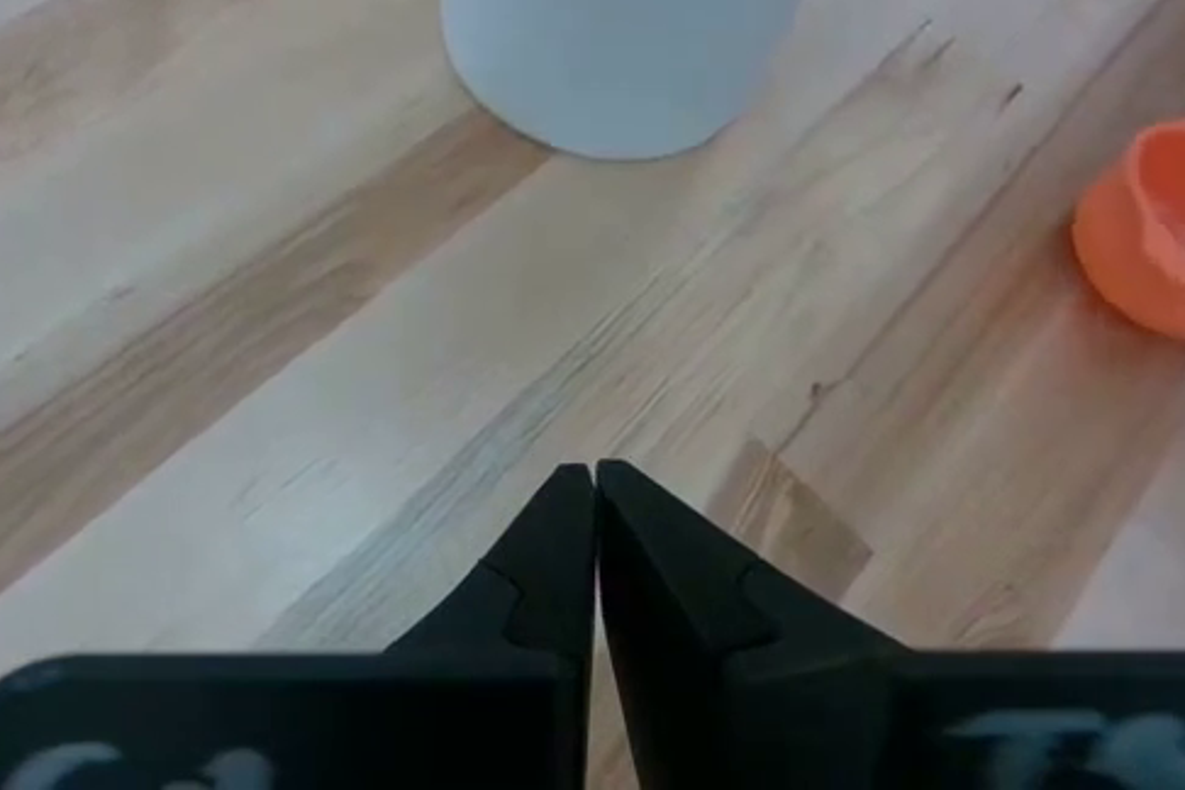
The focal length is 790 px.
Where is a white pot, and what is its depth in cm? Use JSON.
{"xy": [618, 10], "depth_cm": 17.7}
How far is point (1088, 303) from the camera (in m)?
0.23
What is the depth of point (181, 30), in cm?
22.2
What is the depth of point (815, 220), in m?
0.22
